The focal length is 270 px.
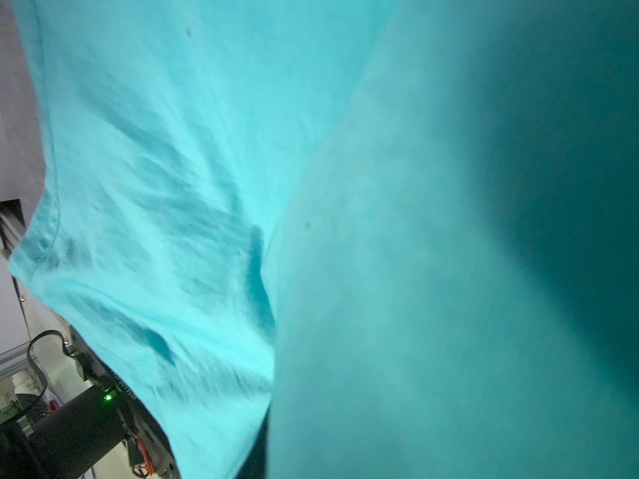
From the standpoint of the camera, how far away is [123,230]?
0.130m

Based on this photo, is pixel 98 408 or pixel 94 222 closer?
pixel 94 222

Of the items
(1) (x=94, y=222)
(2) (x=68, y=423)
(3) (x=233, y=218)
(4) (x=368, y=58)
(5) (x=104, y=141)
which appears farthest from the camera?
(2) (x=68, y=423)

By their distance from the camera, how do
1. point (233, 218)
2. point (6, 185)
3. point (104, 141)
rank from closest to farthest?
point (233, 218)
point (104, 141)
point (6, 185)

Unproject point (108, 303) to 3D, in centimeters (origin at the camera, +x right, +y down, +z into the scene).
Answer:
(-13.9, 3.9, 17.1)

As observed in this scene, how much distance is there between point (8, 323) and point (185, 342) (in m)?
0.556

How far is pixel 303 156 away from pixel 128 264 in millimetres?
117

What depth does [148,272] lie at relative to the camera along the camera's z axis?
13.0cm

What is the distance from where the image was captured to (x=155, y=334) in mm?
147

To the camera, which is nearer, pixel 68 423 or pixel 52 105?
pixel 52 105

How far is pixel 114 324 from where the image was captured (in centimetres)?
17.8

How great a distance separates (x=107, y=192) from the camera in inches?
5.11

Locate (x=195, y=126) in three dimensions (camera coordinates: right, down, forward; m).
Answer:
(-0.046, -0.039, 0.097)

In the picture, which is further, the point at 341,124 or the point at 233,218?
the point at 233,218

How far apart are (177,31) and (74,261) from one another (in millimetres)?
166

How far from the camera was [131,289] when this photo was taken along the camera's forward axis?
0.145 metres

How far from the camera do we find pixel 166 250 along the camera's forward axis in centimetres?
11.7

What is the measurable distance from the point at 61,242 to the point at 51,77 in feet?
0.337

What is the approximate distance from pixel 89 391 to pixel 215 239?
0.930ft

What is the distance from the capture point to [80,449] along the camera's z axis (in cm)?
23.4

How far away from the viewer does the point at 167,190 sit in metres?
0.110

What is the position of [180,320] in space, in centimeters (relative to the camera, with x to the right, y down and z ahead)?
(-6.8, 3.7, 13.0)

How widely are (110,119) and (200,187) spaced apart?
0.192 feet
